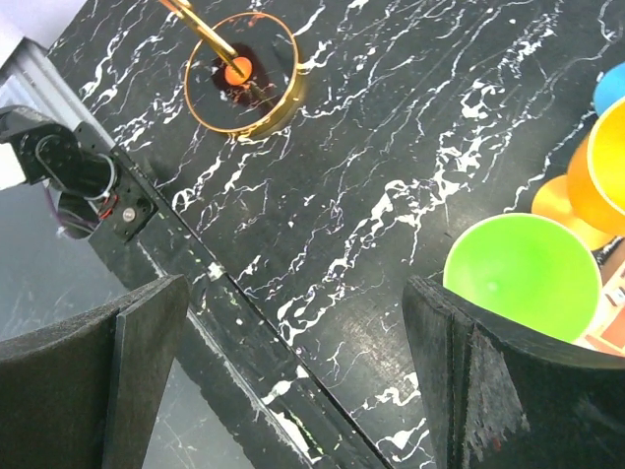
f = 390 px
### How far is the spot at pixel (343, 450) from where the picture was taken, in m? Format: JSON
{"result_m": 0.398}

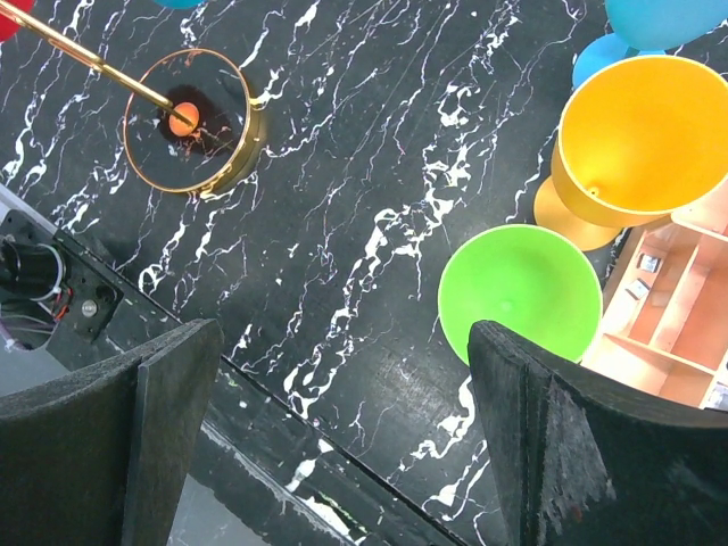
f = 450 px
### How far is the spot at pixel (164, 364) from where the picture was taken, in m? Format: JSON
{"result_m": 0.108}

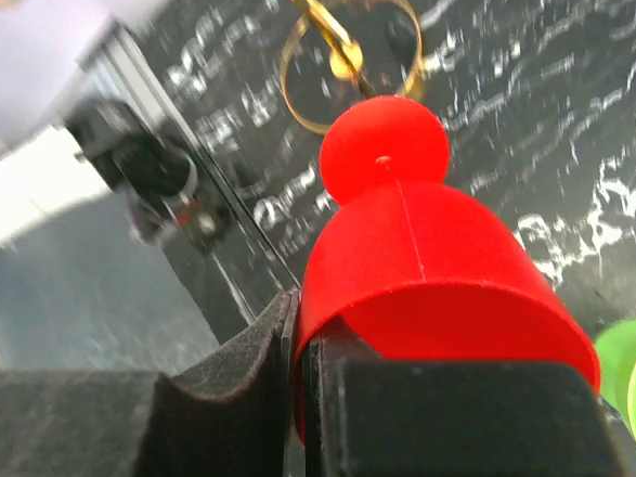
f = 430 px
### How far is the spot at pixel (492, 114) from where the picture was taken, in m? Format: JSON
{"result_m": 0.386}

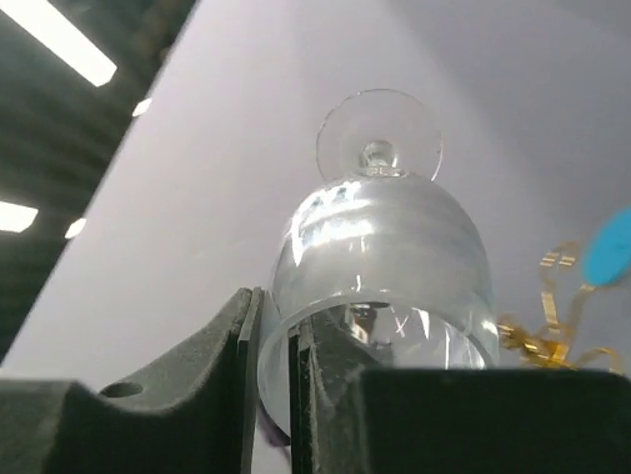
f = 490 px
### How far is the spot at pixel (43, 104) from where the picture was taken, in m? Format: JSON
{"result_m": 2.566}

